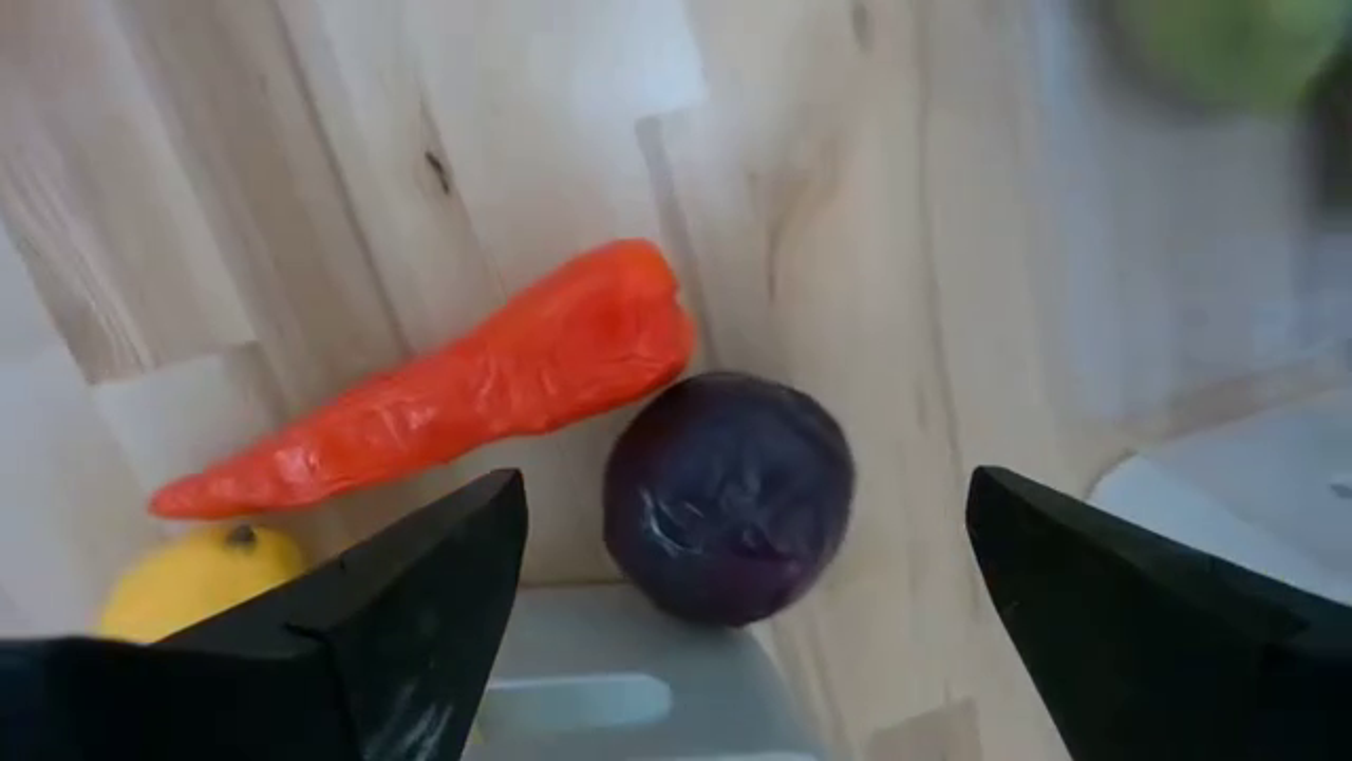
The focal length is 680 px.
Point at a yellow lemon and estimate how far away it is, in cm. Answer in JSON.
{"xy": [201, 582], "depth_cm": 15.7}
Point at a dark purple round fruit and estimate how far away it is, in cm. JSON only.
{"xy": [727, 497], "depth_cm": 15.1}
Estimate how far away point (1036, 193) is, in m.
0.201
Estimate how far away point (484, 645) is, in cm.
9.0
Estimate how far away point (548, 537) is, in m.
0.200
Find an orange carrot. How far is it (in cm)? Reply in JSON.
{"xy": [442, 381], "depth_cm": 15.8}
